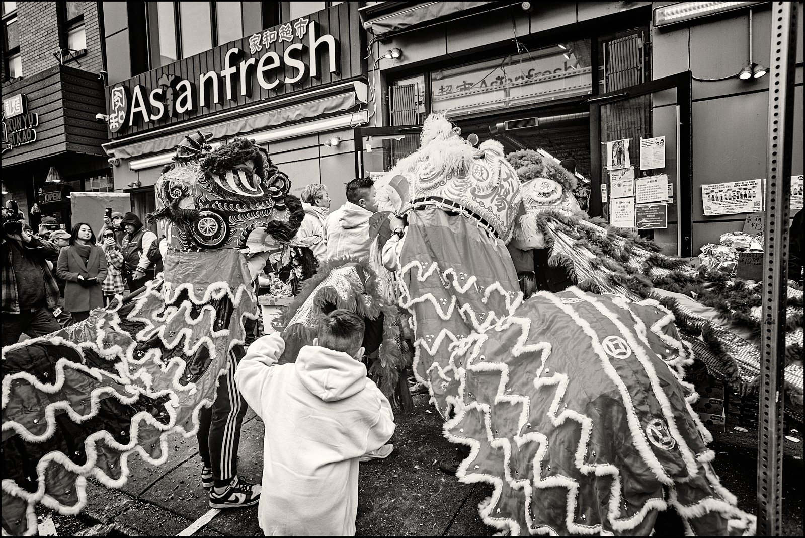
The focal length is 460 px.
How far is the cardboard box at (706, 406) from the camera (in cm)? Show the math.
Endpoints: (693, 406), (724, 410)
Real span ≈ 19.4 cm
Span in pixels = √((724 - 693)² + (410 - 406)²) = 31 px
Distance = focal length × real span / span in pixels = 460 × 19.4 / 31 = 287.9 cm
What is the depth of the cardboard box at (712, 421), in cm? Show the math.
Endpoints: (697, 412), (725, 416)
Real span ≈ 18.2 cm
Span in pixels = √((725 - 697)² + (416 - 412)²) = 28 px
Distance = focal length × real span / span in pixels = 460 × 18.2 / 28 = 299.0 cm
